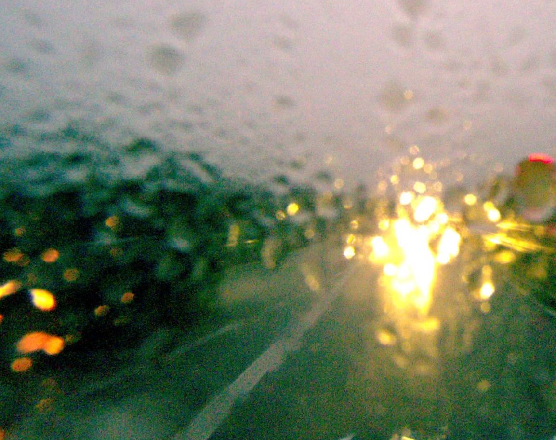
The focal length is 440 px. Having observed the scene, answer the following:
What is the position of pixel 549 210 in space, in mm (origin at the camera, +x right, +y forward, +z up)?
(11658, 16606, 437)

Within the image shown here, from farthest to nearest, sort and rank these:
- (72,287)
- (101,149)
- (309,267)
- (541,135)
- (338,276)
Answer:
(101,149)
(541,135)
(309,267)
(338,276)
(72,287)

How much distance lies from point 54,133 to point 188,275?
2607 inches

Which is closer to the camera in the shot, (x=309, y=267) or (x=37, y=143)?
(x=309, y=267)

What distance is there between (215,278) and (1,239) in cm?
832

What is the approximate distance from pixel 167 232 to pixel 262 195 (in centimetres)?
5407

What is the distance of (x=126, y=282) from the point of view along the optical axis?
24.8 ft

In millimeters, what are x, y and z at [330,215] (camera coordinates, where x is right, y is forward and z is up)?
(8749, 69623, 666)

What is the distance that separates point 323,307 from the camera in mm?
8207

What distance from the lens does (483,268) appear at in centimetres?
1147

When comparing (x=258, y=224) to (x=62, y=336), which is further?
(x=258, y=224)

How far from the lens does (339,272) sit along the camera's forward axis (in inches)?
508

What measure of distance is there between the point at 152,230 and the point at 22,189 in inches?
167

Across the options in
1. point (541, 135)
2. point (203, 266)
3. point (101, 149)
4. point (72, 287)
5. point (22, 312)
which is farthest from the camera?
point (101, 149)

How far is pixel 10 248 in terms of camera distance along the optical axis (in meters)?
14.8

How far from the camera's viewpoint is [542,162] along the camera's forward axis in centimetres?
1696

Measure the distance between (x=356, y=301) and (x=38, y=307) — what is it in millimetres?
4653

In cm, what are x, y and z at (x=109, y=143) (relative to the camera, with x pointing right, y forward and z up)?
(-2199, 7178, 1083)

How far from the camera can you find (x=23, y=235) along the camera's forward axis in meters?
16.3

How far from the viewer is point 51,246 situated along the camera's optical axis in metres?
16.2

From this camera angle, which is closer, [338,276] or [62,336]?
[62,336]

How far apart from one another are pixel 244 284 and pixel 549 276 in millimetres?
7632

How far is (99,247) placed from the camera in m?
17.3
